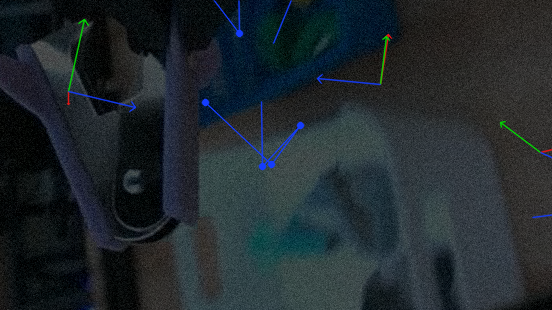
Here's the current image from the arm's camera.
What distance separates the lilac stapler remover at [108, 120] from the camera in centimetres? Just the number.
10.6
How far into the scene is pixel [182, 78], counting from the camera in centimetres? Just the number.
10.2
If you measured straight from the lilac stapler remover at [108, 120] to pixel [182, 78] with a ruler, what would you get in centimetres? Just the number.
1.9
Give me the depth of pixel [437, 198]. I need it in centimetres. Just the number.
21.6
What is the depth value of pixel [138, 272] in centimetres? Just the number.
61.9
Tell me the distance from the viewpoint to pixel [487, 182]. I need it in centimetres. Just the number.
24.4
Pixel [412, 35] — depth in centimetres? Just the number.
28.2
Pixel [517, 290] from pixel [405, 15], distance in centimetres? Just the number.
14.6
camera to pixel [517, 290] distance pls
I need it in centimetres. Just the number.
24.4
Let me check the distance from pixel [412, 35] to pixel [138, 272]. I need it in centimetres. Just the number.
46.3
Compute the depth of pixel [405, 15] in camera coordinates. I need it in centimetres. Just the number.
28.3
